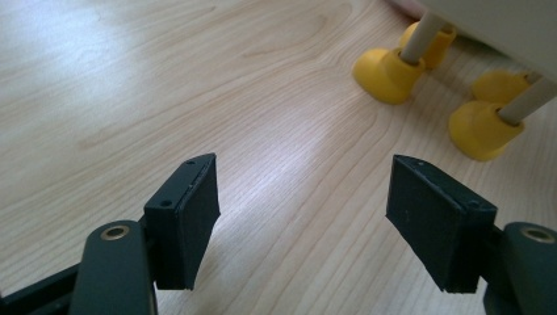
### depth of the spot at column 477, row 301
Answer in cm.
About 13.1 cm from the camera.

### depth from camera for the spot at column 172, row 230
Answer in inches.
It's roughly 2.7 in from the lens.

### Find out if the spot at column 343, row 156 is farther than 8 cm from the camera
Yes

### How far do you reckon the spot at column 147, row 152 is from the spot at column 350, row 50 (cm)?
Looks like 17.4 cm.

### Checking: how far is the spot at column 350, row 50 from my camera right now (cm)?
23.1 cm from the camera.

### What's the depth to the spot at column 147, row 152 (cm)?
Approximately 14.6 cm.

